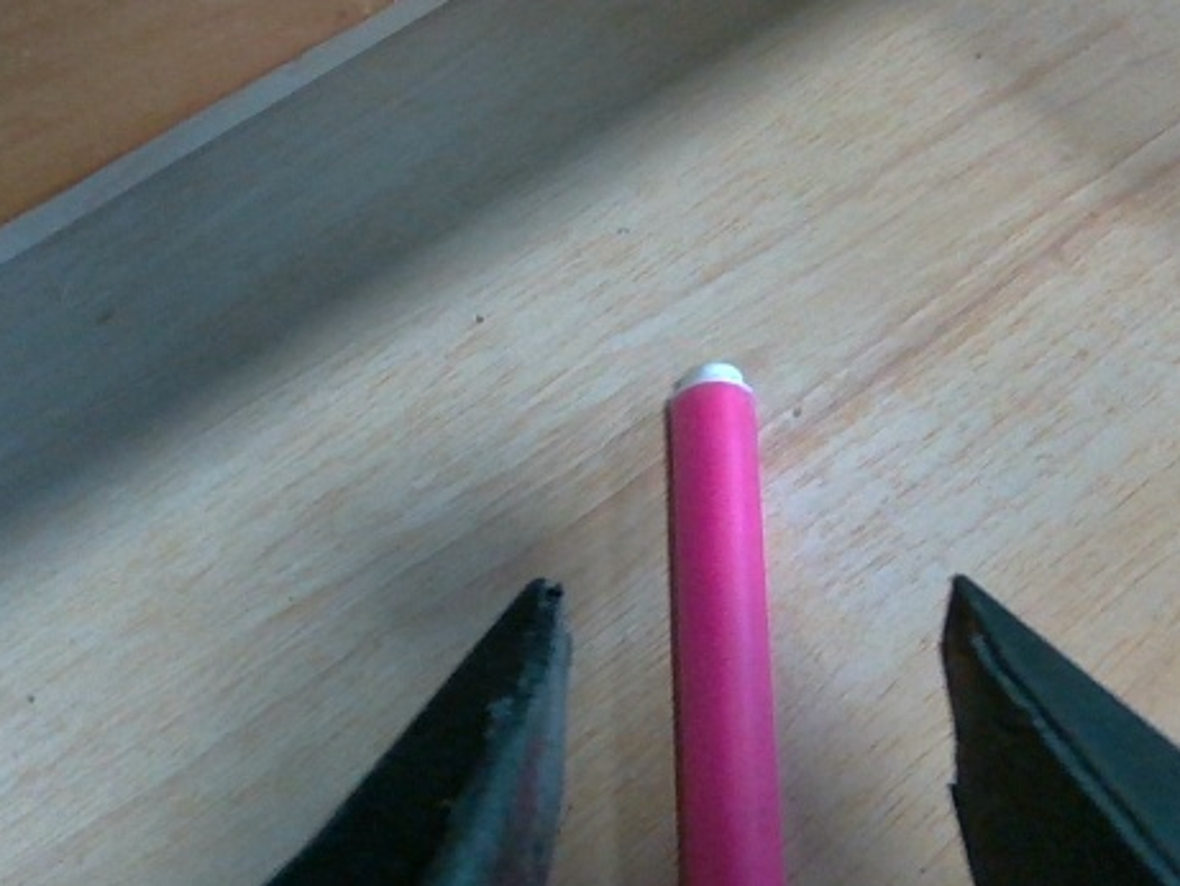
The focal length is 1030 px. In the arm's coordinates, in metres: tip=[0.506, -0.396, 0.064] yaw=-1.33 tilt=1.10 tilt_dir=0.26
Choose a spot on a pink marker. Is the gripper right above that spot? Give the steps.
Pink marker: at (723, 626)
Spot straight below the gripper: (710, 791)
Offset right in the picture ≈ 0.002 m
Offset up in the picture ≈ 0.026 m
Picture right, in the arm's axes = (cos(yaw), sin(yaw)) = (cos(-1.33), sin(-1.33)) = (0.238, -0.971)
Picture up, in the arm's axes = (-sin(yaw), cos(yaw)) = (0.971, 0.238)
Move = offset right · picture right + offset up · picture up = 0.002 · (0.238, -0.971) + 0.026 · (0.971, 0.238) = (0.026, 0.004) m
New position = tip + move = (0.506, -0.396) + (0.026, 0.004) = (0.532, -0.392) m
Distance to move = √(0.026² + 0.004²) = 0.026 m
Lined up (within 0.02 m)? 0.026 ≥ 0.02, so no
